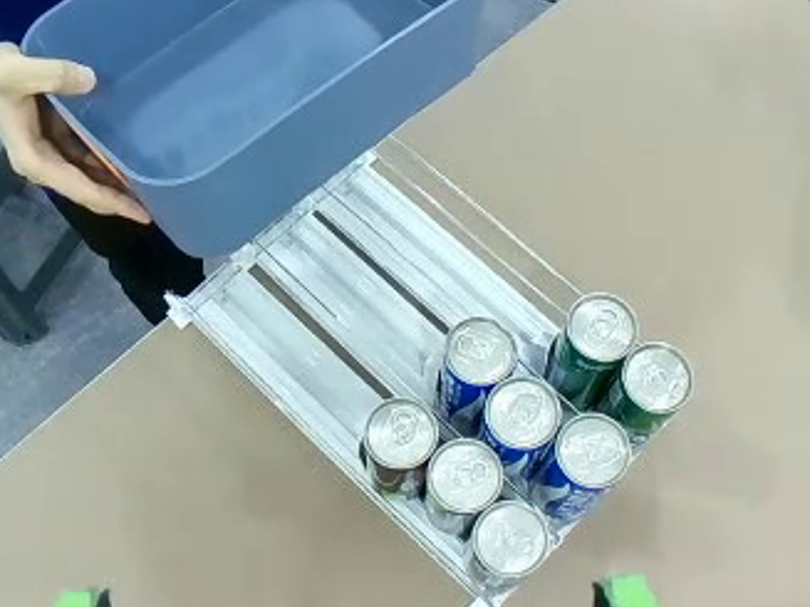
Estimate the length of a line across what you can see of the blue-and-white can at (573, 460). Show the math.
Real span: about 4.7 cm
Endpoints: (555, 442), (604, 491)
Apparent span = sqrt((604 - 555)^2 + (491 - 442)^2) = 69 px
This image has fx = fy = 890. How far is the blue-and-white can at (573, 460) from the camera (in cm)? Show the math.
Depth = focal length * real span / apparent span = 890 * 4.7 / 69 = 60.6 cm
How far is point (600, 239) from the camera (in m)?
0.793
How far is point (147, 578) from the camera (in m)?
0.703
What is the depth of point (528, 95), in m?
0.855
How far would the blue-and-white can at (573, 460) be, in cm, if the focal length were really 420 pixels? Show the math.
Depth = focal length * real span / apparent span = 420 * 4.7 / 69 = 28.6 cm
